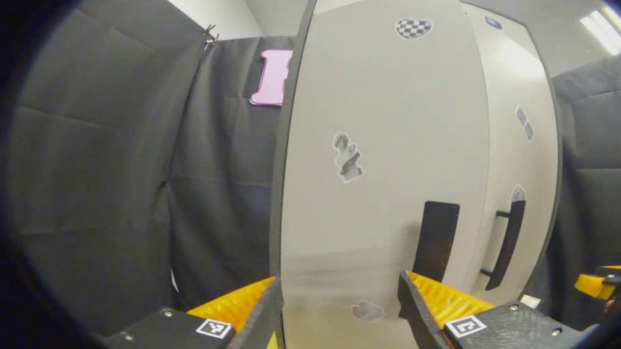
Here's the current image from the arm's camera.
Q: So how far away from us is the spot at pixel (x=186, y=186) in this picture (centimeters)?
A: about 94.2 cm
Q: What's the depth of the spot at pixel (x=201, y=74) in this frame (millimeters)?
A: about 994 mm
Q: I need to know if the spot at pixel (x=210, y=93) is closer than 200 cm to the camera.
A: yes
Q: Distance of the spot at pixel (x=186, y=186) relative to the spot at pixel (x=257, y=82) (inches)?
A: about 25.6 in
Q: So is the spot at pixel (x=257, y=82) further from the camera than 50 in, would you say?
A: no
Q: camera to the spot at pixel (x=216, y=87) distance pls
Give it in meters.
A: about 0.978 m
